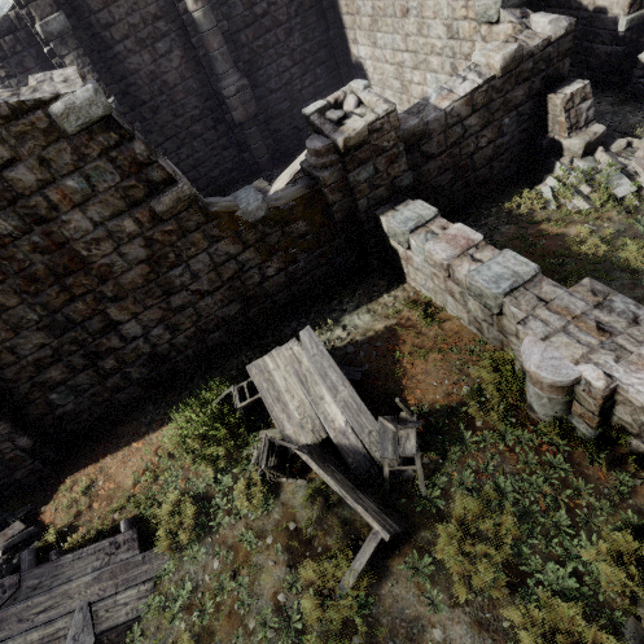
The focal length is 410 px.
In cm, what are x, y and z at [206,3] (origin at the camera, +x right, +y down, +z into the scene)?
(-374, -1032, 1234)

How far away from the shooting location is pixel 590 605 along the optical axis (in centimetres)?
493

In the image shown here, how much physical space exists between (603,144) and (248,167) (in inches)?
478

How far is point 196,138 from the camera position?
595 inches

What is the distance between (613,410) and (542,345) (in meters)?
1.14

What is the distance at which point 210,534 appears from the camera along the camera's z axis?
680 cm

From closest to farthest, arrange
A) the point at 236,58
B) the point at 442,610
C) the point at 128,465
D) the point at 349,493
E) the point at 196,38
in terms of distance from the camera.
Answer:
the point at 442,610
the point at 349,493
the point at 128,465
the point at 196,38
the point at 236,58

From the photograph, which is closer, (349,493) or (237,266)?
(349,493)

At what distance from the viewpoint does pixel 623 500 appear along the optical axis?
5451 millimetres

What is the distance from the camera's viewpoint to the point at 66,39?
10.9 m

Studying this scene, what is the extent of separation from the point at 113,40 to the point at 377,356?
1310 centimetres

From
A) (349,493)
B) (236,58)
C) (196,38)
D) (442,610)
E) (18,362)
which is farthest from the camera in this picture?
(236,58)

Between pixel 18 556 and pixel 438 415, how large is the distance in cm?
744

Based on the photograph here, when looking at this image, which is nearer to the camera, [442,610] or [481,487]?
[442,610]

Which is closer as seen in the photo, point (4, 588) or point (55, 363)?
point (4, 588)

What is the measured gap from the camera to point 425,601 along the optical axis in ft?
17.6

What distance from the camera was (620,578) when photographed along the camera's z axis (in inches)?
193

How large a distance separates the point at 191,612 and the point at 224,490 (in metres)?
1.67

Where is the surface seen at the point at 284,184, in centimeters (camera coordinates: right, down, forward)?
(-130, -469, 1366)

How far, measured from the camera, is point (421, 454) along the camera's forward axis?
6505 mm

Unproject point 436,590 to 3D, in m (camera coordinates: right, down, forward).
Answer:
(1.34, 3.18, 5.37)

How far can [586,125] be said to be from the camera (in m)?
9.57

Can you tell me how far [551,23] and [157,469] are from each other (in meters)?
11.9
